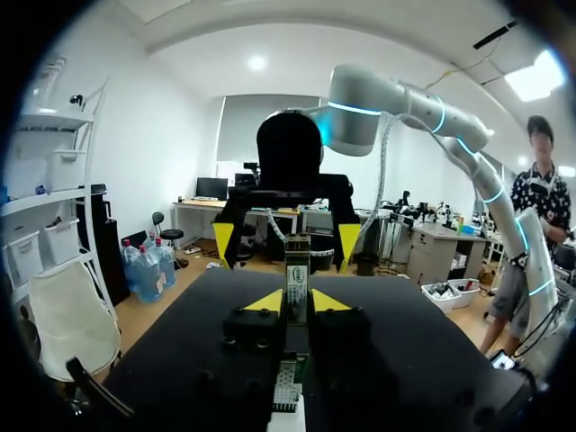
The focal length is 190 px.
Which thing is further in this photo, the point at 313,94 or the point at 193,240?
the point at 193,240

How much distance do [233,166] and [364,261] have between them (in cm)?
246.7

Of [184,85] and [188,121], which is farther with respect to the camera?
[188,121]

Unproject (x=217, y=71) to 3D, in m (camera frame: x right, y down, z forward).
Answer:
(-1.080, -2.024, 1.815)

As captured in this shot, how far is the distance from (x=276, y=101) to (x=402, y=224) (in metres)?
2.65

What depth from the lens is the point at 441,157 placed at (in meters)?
2.57

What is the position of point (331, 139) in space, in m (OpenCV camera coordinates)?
(0.063, -0.145, 0.313)

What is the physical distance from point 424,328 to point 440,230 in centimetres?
193.8

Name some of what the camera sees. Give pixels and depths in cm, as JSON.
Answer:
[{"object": "module", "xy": [297, 266], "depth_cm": 10.6}]

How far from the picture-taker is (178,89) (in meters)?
1.81

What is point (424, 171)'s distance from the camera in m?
2.66

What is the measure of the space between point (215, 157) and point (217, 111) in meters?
0.88

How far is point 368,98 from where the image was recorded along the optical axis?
24.1 centimetres

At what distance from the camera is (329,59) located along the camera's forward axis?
1.58 meters

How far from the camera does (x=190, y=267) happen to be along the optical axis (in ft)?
6.67

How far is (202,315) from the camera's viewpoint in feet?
1.09

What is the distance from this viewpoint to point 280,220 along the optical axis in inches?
94.26

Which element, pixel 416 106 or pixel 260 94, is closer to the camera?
pixel 416 106
